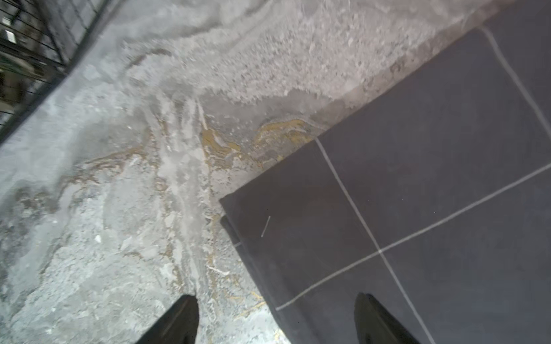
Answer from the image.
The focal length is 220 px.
From where the picture was taken, point [264, 226] is about 124 mm away.
From where the picture was taken, point [409, 214] is about 112 mm away.
From where the picture was taken, point [257, 14] is about 152 mm away.
From where the picture was taken, point [239, 260] is about 151 mm away.
From where the picture was taken, point [159, 118] is about 170 mm away.
From where the picture was taken, point [177, 199] is about 165 mm away.
Measured from the camera, point [156, 281] is 168 mm away.
The actual distance between point [156, 281] and point [257, 14] is close to 192 mm.
